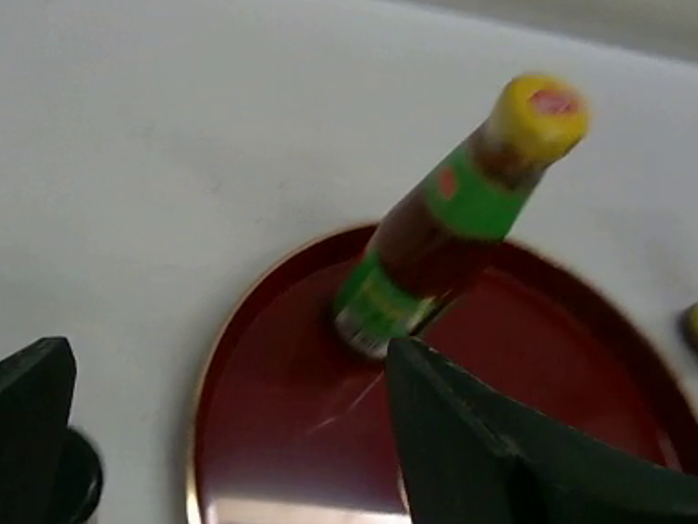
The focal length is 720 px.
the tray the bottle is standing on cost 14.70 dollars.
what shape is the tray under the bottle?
it looks round, with a raised rim.

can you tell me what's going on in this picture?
a bottle with green labels is standing on a dark red tray, which sits on a pale surface. dark gripper fingers reach in from the bottom, and a couple of other things are partly visible at the left and right edges. the picture is a bit blurry.

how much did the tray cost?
the tray cost 14.70 dollars.

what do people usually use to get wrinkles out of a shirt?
an iron

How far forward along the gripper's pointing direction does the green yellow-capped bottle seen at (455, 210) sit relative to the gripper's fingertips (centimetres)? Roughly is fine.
12

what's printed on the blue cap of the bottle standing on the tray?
the cap on that bottle is actually yellow, with a reddish mark on top that's too blurry to read.

